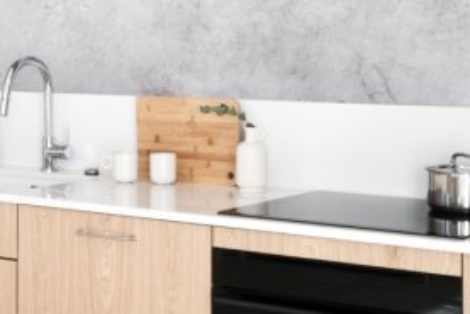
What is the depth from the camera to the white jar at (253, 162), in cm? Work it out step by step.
Edge pixels: (250, 125), (250, 192)
Physical span parallel to the image plane ≈ 18.2 cm
Apparent span = 192 - 125 = 67 px
Focal length ≈ 1210 px
Depth = focal length · physical span / apparent span = 1210 · 18.2 / 67 = 328.7 cm
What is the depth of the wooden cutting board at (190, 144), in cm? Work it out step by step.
Edge pixels: (135, 133), (242, 133)
Physical span parallel to the image plane ≈ 30.9 cm
Apparent span = 242 - 135 = 107 px
Depth = focal length · physical span / apparent span = 1210 · 30.9 / 107 = 349.4 cm
